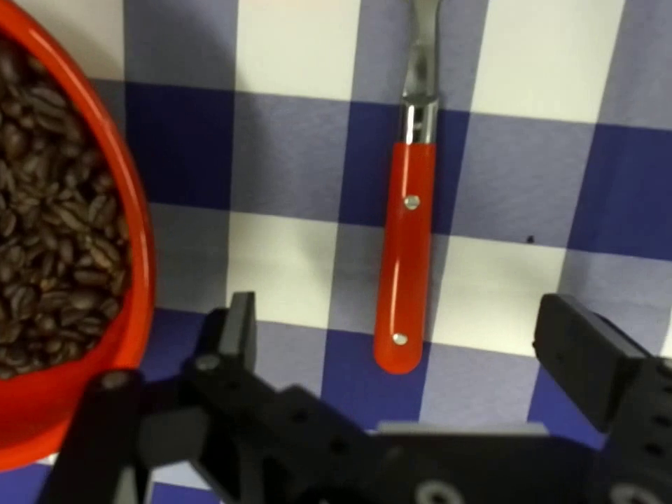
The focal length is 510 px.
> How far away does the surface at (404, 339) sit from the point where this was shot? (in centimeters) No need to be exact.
Approx. 19 centimeters.
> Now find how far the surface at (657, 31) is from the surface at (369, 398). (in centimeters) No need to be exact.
Approx. 16 centimeters.
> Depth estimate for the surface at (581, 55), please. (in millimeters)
Approx. 174 millimeters.
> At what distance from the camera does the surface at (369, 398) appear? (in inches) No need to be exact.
Approx. 8 inches.
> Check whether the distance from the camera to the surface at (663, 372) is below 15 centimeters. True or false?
True.
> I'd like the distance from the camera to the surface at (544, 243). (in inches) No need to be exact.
Approx. 8 inches.
